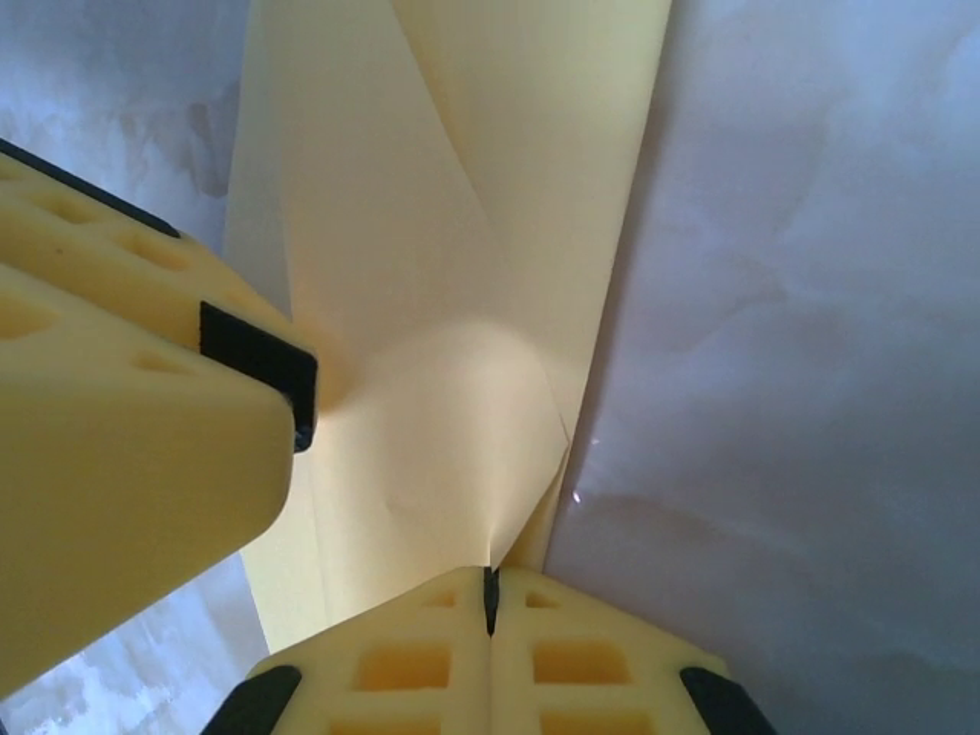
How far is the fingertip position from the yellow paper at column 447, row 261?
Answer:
Something like 2 inches.
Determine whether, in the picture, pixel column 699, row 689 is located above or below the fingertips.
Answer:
Pixel column 699, row 689 appears below the fingertips in the picture.
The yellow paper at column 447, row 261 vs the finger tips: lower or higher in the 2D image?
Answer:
The yellow paper at column 447, row 261 is higher in the 2D image.
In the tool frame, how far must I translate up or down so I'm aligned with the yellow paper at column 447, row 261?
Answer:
Move the gripper 2 inches up.
